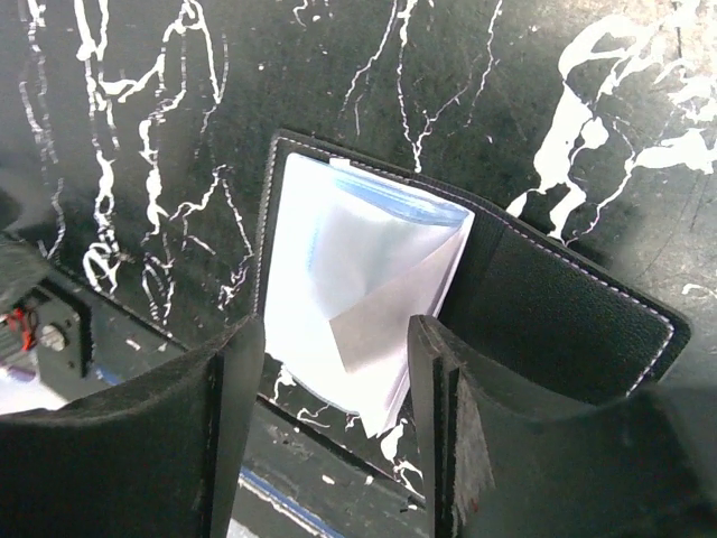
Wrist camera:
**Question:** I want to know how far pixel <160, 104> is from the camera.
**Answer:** 19.6 centimetres

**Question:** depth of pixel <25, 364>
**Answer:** 35.7 centimetres

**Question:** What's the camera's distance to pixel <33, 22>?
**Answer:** 20.8 centimetres

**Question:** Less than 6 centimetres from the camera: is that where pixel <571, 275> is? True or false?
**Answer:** false

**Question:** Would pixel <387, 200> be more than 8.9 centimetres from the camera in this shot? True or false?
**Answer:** true

